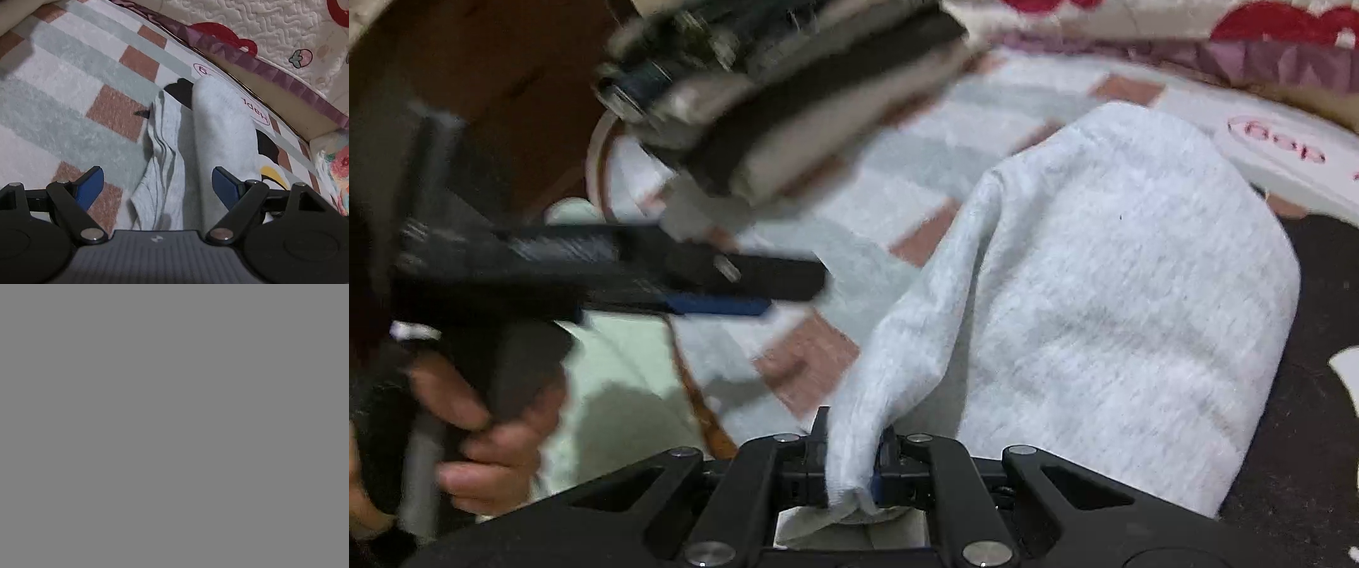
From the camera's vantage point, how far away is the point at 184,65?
455 millimetres

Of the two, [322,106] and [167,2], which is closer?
[167,2]

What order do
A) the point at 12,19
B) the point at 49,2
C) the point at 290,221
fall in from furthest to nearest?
the point at 49,2, the point at 12,19, the point at 290,221

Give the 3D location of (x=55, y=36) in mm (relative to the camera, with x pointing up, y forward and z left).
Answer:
(156, 267, 177)

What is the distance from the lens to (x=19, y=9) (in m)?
0.201

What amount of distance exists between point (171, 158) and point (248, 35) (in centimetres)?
44.3

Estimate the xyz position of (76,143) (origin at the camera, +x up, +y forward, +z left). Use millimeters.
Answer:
(-2, 207, 98)

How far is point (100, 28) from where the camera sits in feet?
1.140

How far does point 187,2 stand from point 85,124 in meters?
0.424

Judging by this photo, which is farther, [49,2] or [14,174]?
[49,2]

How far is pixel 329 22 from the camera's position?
0.446 m

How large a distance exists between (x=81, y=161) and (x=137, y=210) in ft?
0.237

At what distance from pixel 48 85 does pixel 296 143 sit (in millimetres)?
731

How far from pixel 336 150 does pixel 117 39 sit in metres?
0.879

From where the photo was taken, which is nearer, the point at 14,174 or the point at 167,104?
the point at 14,174

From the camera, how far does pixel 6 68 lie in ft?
0.625

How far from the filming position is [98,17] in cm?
36.6

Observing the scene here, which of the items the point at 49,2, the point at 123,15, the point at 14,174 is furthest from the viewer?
the point at 123,15

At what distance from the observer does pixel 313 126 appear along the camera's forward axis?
27.77 inches

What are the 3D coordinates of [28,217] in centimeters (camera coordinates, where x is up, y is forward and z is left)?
(-2.8, 6.0, 4.9)

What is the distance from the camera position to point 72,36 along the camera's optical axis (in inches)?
11.36

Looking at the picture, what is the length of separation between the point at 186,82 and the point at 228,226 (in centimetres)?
37.6

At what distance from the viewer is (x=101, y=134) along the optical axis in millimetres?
233
